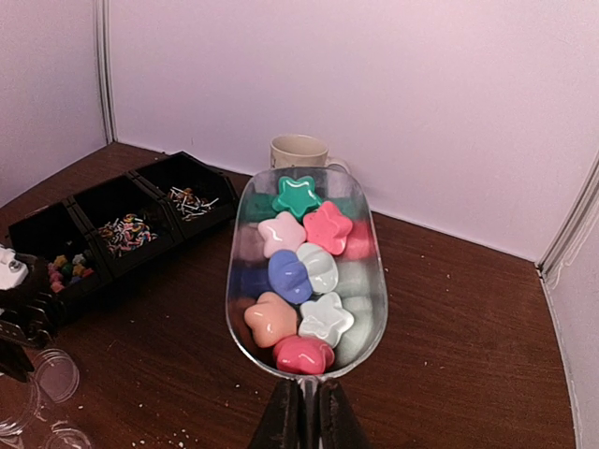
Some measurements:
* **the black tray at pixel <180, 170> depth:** 22.5 in
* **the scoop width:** 2.3 in
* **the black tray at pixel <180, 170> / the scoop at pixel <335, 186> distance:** 19.5 in
